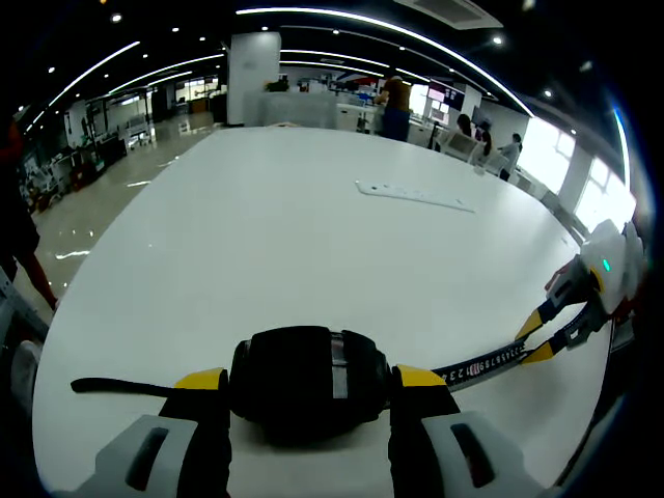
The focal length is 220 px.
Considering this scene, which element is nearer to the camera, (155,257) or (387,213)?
(155,257)

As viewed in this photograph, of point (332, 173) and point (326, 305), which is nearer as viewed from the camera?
point (326, 305)

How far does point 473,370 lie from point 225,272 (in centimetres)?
26.4

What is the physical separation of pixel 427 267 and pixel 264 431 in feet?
0.82

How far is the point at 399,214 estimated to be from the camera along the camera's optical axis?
340mm

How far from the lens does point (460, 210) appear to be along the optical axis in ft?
1.34

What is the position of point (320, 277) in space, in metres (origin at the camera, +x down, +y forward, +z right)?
(0.014, 0.225, 0.001)

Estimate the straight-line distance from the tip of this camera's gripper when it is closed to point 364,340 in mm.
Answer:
36

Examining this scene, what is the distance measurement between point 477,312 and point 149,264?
39.8 centimetres

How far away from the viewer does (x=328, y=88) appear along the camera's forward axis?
447.9 cm

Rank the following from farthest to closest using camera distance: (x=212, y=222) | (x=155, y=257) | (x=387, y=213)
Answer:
(x=387, y=213) → (x=212, y=222) → (x=155, y=257)

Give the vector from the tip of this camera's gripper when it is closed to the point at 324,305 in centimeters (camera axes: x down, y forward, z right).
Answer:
(-2.0, 8.6, 0.1)

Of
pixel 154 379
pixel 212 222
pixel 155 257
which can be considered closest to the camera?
pixel 154 379

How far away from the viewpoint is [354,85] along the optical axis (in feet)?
14.59

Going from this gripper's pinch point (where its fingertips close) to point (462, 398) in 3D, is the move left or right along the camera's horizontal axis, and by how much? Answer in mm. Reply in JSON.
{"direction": "right", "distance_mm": 125}

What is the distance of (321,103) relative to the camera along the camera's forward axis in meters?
0.83

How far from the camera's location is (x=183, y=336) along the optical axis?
0.518ft

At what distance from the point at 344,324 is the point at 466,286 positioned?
0.18m

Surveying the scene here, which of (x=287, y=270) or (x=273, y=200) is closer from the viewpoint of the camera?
(x=287, y=270)

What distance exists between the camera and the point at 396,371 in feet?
0.30

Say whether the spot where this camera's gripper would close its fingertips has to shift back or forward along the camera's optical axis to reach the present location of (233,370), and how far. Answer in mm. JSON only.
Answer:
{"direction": "back", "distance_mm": 32}

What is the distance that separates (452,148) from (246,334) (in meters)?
3.50

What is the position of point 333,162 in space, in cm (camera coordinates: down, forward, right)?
(-23.9, 47.9, 3.4)

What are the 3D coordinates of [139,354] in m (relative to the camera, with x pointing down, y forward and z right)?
(0.081, 0.135, -0.160)

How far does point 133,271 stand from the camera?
195 mm

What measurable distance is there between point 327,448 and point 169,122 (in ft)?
20.57

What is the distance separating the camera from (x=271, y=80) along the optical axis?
3.88 metres
